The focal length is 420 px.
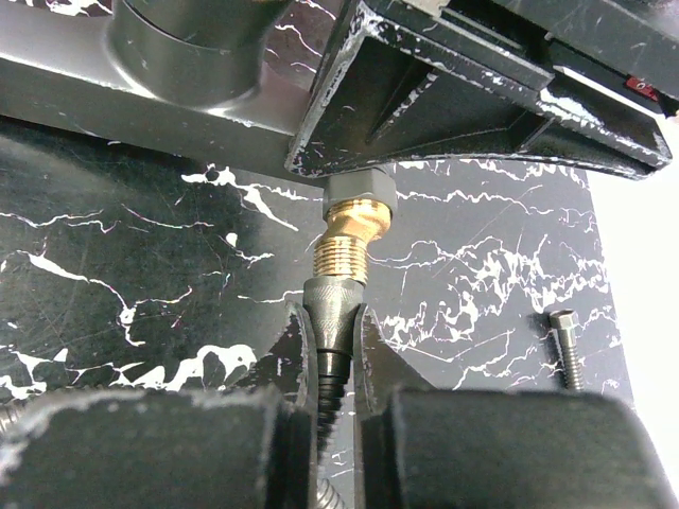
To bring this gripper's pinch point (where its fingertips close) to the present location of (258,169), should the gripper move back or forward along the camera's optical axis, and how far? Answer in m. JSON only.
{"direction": "forward", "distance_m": 0.025}

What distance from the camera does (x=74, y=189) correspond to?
16.1cm

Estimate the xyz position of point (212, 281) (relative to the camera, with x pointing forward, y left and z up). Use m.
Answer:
(0.190, 0.060, -0.010)

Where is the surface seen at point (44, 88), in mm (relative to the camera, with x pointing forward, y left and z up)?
(134, 98, 56)

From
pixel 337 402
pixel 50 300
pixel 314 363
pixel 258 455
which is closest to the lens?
pixel 258 455

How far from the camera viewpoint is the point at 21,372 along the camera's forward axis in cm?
14.0

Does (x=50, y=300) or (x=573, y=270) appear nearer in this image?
(x=50, y=300)

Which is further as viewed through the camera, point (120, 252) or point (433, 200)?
point (433, 200)

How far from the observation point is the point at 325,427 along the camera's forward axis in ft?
0.399

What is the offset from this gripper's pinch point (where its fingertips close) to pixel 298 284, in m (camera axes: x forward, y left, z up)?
(0.070, 0.022, 0.006)

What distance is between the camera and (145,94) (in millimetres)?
139

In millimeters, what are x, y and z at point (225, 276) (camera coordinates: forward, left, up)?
(194, 55, -8)

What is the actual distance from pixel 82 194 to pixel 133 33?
6.9 cm

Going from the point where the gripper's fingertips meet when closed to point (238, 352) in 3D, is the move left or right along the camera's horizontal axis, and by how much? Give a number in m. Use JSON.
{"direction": "left", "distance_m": 0.047}

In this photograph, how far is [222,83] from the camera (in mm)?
139

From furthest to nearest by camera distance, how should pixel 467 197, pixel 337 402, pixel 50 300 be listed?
pixel 467 197 > pixel 50 300 > pixel 337 402

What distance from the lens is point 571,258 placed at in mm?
456

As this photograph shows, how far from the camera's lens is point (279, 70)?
23.8cm

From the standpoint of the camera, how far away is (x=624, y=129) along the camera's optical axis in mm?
114

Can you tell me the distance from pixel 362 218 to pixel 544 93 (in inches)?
2.87

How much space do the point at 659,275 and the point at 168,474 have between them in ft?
1.963

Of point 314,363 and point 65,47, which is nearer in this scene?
point 314,363

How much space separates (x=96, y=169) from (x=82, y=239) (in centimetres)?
3.0

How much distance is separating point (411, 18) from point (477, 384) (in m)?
0.271

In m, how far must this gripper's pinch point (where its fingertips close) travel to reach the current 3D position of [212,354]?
0.070

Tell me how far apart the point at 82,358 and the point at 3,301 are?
32 mm

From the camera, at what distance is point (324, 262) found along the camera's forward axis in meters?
0.147
